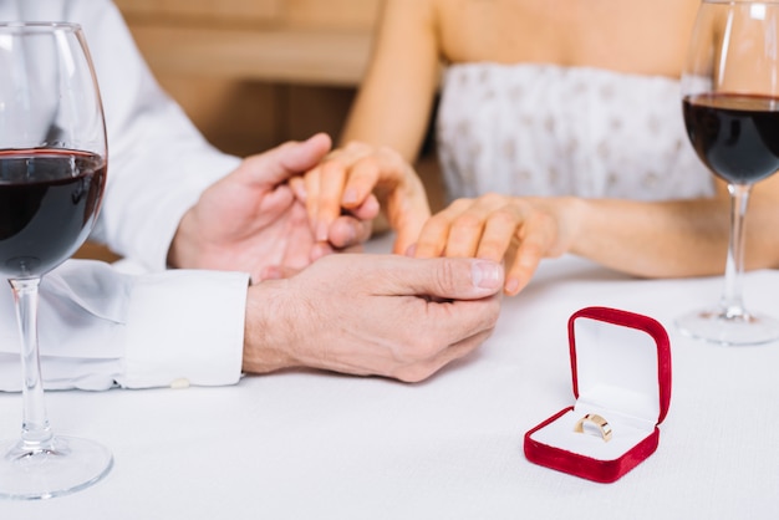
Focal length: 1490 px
Guess how far the white lace dress is from the lens. Reply in plain English.
The distance between the lens and the white lace dress is 1283mm.
Guess how far the red velvet ring box is from the lens. Reply in plain English.
The distance between the lens and the red velvet ring box is 709mm.
Guess how far the glass stem near 31,367 is from the lens. Reply in plain English.
The distance between the lens and the glass stem near 31,367 is 659mm.
Guess how far the spot at 405,92 is from the lens. Reply in plain English.
The distance between the lens and the spot at 405,92 is 1316mm.
Guess how far the shirt cuff near 184,330 is from the lens. Reply in plain English.
The distance between the lens and the shirt cuff near 184,330 is 771mm.
Guess how far the spot at 711,69 is from the lens. Reply in plain English.
The distance between the lens and the spot at 711,69 is 827mm.
How far apart are the white lace dress near 564,133 and the red velvet ring box near 609,394 in real space, point to point? Reply in plain English.
From the white lace dress near 564,133 to the red velvet ring box near 609,394 it is 601mm.
What depth does the camera see the spot at 133,113 at? Reply in plain English.
The camera's distance to the spot at 133,113 comes out to 1046mm.
